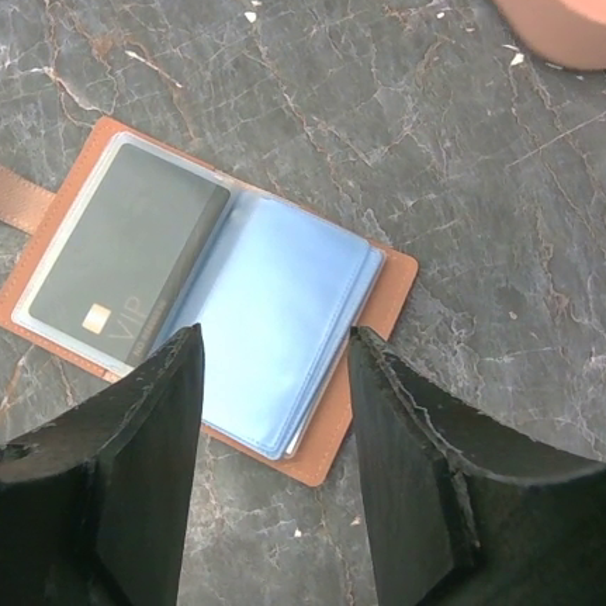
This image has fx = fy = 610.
From the fingertips, how far forward (along the gripper axis) is the dark grey VIP card at pixel (107,293) (centimeters)? Leave out the unit. Answer: 7.2
Is the dark grey VIP card at pixel (107,293) leftward or rightward of the gripper? Answer: left
